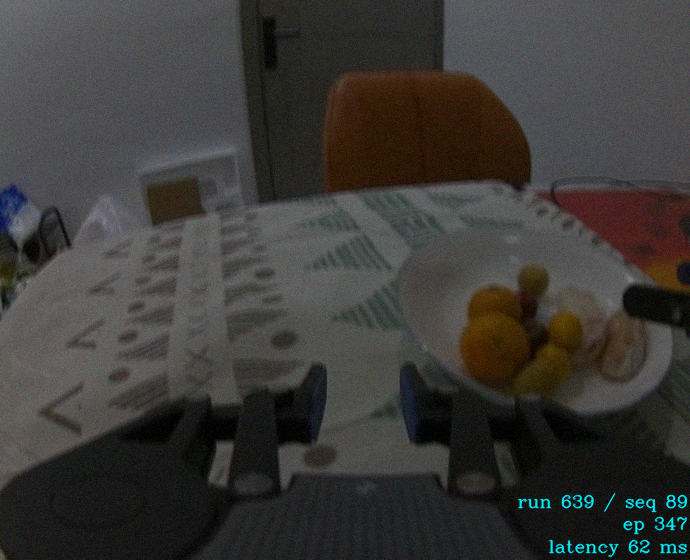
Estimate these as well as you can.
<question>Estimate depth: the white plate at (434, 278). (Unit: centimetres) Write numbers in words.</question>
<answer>Twenty-eight centimetres.</answer>
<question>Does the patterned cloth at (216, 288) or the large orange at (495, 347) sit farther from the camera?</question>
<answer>The patterned cloth.</answer>
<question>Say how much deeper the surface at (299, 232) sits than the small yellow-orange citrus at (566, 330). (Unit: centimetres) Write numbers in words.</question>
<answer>Nineteen centimetres.</answer>
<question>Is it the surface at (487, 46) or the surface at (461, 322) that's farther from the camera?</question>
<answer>The surface at (487, 46).</answer>
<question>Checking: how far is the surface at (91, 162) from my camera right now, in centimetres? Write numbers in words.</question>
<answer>One hundred thirty-six centimetres.</answer>
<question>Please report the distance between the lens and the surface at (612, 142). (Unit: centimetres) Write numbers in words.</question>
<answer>Seventy-seven centimetres.</answer>
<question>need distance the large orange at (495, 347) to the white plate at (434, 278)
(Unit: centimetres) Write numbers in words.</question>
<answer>Nine centimetres.</answer>
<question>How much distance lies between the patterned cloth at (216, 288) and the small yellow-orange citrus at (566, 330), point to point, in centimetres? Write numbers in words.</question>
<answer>Twenty-eight centimetres.</answer>
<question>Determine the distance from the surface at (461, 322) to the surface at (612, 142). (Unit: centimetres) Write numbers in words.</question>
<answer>Eighty-nine centimetres.</answer>
